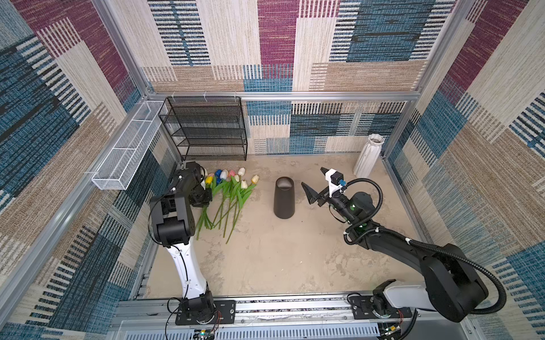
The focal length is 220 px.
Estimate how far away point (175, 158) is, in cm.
123.0
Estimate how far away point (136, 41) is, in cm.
79.8
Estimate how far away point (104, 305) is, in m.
0.704
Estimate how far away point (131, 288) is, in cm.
83.8
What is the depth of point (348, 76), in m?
0.941
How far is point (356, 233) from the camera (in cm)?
65.3
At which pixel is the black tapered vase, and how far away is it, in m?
(284, 208), 0.974 m
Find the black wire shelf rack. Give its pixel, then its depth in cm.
(201, 128), 112.6 cm
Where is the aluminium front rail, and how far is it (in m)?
(256, 311), 0.758 m
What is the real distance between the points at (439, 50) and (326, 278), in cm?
98.5
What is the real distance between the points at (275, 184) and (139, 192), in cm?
57.4
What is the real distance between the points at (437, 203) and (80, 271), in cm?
128.3
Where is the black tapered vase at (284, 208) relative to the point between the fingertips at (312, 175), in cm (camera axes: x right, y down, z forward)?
-9.1, 14.7, 20.1
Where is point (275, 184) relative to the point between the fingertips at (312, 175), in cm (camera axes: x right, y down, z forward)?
-13.0, 3.7, 7.8
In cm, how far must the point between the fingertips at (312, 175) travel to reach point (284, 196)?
18.2
